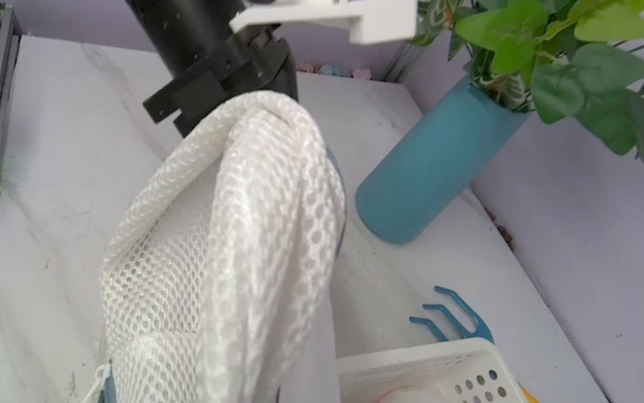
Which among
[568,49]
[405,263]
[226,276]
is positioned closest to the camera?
[226,276]

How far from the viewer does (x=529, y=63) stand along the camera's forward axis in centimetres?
38.8

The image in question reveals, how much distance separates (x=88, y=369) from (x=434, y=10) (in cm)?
43.6

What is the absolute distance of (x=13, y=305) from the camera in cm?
33.1

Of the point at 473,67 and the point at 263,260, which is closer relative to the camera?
the point at 263,260

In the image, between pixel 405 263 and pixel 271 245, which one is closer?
pixel 271 245

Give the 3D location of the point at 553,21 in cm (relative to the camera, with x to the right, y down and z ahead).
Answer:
(16.4, -12.5, 36.2)

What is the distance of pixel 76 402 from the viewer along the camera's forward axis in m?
0.319

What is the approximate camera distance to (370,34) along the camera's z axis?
0.213 m

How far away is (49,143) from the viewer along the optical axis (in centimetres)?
44.2

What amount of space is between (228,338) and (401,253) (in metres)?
0.548

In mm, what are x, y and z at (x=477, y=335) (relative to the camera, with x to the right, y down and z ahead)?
(173, 148, 560)

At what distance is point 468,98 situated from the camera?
18.82 inches

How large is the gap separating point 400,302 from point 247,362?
49.7cm

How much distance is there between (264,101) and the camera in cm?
10.5

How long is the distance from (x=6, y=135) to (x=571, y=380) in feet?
2.457

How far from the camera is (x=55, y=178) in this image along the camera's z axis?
1.381 feet

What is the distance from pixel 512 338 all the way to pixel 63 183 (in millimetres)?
585

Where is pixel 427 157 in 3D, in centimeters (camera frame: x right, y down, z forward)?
(11.2, -4.8, 52.3)

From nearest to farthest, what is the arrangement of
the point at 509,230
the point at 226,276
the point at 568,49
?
the point at 226,276 → the point at 568,49 → the point at 509,230

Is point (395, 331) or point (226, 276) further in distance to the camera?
point (395, 331)

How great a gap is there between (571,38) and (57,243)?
0.474 metres

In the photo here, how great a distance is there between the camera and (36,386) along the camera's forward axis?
30.9 cm
